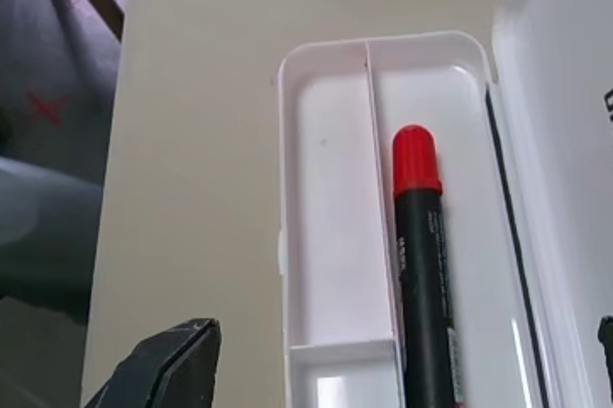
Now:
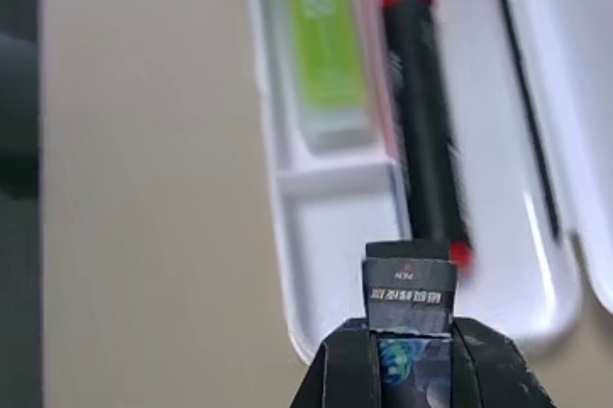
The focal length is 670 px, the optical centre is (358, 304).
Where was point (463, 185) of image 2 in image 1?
[461, 362]
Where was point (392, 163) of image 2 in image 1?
[395, 340]
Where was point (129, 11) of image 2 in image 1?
[177, 191]
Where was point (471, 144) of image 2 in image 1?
[471, 323]
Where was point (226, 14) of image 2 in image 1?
[259, 196]
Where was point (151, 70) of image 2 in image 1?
[190, 244]
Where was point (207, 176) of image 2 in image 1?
[230, 343]
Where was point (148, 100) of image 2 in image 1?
[185, 271]
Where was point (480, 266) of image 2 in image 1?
out of view
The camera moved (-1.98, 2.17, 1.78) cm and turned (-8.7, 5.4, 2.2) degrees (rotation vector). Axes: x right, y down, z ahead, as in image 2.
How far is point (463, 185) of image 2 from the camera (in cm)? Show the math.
Same point in image 1: (461, 362)
Lens distortion: small
Without the rotation = (461, 362) rotated by (8.7, -5.4, -2.2) degrees = (397, 257)
Shift in y = 257 - 185 = 72 px
Pixels from centre = 257 - 304 = -47 px
Depth = (focal length × move down - pixels from centre × move ahead) / shift = (670 × 2.17 - (-47) × 1.78) / 72 = (1453.9 - (-83.66)) / 72 = 1537.56 / 72 = 21.4 cm
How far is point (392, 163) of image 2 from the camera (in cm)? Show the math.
Same point in image 1: (395, 340)
Lens distortion: small
Without the rotation = (395, 340) rotated by (8.7, -5.4, -2.2) degrees = (331, 238)
Shift in y = 238 - 163 = 75 px
Pixels from centre = 238 - 304 = -66 px
Depth = (focal length × move down - pixels from centre × move ahead) / shift = (670 × 2.17 - (-66) × 1.78) / 75 = (1453.9 - (-117.48)) / 75 = 1571.38 / 75 = 21.0 cm
